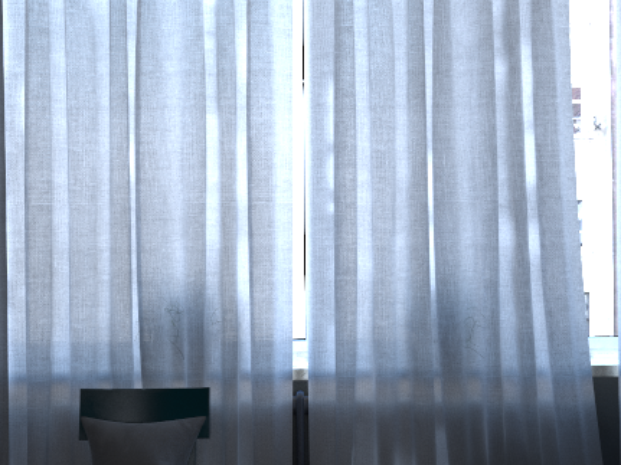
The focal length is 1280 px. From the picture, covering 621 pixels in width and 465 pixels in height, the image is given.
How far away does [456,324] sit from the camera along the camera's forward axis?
13.4ft

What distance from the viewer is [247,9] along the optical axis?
4078mm

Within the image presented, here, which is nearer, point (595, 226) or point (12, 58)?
point (12, 58)

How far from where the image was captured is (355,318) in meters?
4.08

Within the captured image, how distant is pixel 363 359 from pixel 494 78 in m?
1.00

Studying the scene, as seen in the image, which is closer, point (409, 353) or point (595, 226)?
point (409, 353)

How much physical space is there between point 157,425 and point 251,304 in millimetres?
484

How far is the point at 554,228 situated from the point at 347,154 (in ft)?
2.29

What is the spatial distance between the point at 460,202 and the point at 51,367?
4.64ft

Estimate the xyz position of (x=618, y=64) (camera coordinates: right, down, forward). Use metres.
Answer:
(1.00, -0.55, 4.12)

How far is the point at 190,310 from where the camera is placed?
13.4ft

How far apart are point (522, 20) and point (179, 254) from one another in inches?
52.9

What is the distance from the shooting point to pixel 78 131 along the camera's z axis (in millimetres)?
4078

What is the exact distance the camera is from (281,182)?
4121 millimetres

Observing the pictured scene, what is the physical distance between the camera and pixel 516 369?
161 inches

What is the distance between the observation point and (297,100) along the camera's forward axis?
4.54m

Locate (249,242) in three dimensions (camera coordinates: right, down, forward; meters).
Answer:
(-0.19, 0.03, 4.08)

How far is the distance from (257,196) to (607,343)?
4.59 ft

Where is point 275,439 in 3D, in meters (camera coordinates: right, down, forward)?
(-0.11, 0.66, 4.11)

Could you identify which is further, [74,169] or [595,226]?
[595,226]

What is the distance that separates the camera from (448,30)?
161 inches
